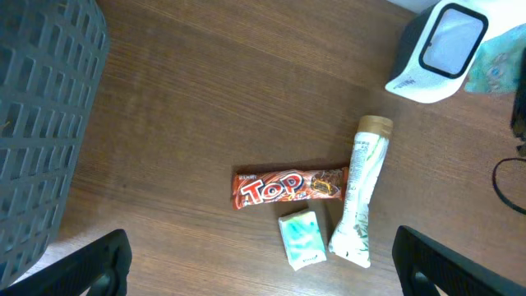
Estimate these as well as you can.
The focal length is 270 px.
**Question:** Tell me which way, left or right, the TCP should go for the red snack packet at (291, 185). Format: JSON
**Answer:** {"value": "right"}

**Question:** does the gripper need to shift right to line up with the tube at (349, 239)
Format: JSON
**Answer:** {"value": true}

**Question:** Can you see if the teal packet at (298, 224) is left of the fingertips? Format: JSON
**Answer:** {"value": false}

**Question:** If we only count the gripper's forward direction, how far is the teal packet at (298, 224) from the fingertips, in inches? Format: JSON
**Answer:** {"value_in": 9.0}

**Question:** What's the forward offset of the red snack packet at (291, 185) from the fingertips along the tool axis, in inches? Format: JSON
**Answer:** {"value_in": 10.1}

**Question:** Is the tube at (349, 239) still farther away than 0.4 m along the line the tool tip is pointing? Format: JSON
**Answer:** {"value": false}

